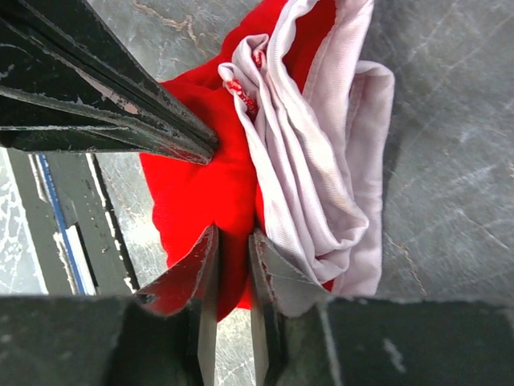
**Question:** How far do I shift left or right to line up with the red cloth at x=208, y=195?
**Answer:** left 1.1 centimeters

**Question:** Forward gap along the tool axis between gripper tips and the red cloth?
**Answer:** 0.7 centimeters

